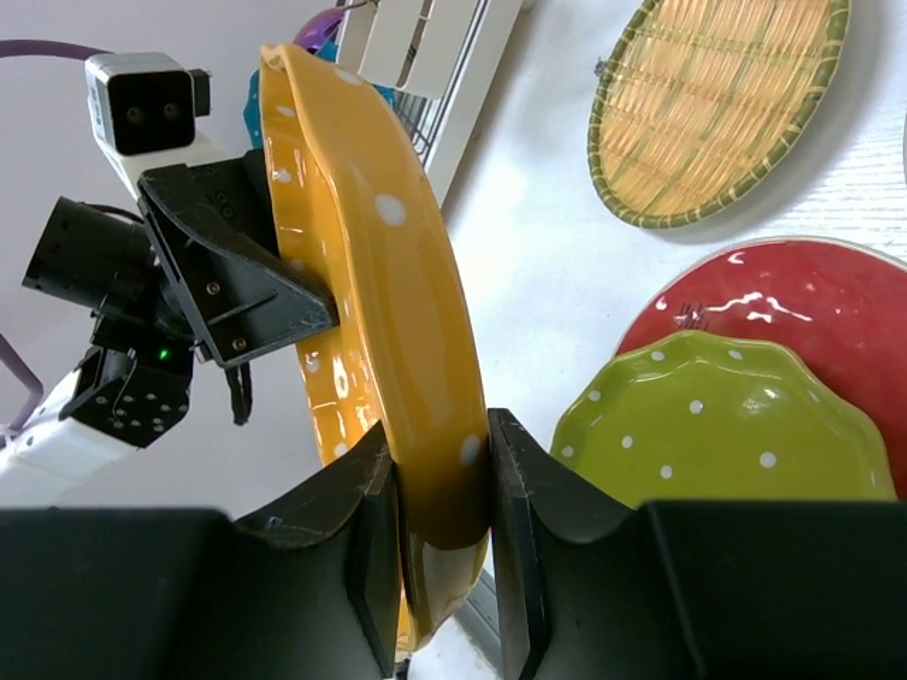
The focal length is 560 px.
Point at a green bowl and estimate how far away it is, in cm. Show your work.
Location: (697, 414)
Endpoints: (561, 422), (864, 413)
Size in the image = sqrt((864 - 561)**2 + (422 - 413)**2) = 303 px
Physical size ~ 16.2 cm
Distance = focal length * physical size / size in the image = 560 * 16.2 / 303 = 29.9 cm
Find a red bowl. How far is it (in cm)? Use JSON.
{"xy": [824, 298], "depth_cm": 25.0}
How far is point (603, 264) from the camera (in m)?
0.411
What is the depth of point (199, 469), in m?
0.835
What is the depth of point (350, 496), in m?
0.085
